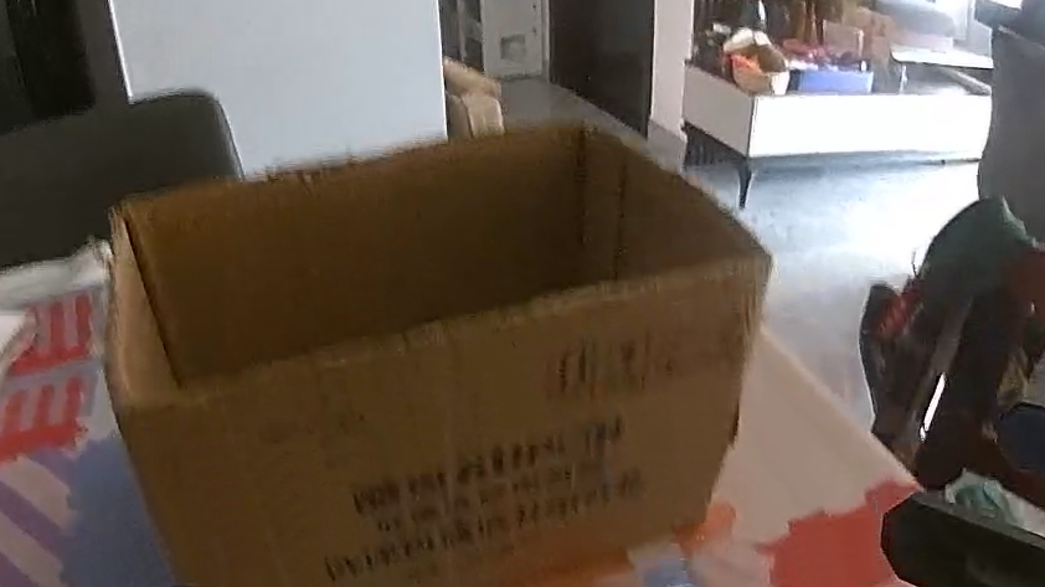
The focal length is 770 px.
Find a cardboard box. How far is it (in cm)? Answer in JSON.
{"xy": [438, 374], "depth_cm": 23.5}
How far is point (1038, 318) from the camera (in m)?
0.501
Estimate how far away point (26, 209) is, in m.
0.646
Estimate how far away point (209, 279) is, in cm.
34.5
